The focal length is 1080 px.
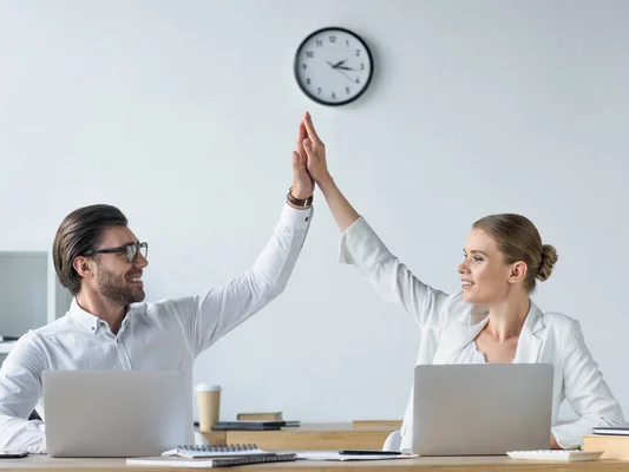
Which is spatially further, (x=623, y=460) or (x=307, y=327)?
(x=307, y=327)

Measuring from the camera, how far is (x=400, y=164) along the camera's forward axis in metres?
4.62

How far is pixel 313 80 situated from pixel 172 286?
1053 mm

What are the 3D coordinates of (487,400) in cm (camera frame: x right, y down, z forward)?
(36, 34, 225)

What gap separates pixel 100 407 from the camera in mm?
2202

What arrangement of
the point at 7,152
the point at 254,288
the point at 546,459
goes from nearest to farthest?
1. the point at 546,459
2. the point at 254,288
3. the point at 7,152

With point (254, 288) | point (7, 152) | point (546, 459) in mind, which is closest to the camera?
point (546, 459)

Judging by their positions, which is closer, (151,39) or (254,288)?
(254,288)

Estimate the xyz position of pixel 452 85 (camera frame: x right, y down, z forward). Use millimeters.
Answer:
(593, -647, 4661)

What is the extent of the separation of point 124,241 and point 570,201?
2330mm

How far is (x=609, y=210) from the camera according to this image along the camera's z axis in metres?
4.67

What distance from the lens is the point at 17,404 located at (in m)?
2.71

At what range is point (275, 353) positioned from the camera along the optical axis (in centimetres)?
455

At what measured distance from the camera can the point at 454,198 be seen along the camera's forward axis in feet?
15.2

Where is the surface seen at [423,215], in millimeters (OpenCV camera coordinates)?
(461, -88, 4605)

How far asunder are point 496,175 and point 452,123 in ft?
0.95

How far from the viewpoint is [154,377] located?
2.23 m

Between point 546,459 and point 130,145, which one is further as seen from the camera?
point 130,145

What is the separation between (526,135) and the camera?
467cm

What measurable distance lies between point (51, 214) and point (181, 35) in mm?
930

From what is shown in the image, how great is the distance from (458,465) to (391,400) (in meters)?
2.56

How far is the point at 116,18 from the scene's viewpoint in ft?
15.0

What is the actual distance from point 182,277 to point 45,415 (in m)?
2.34
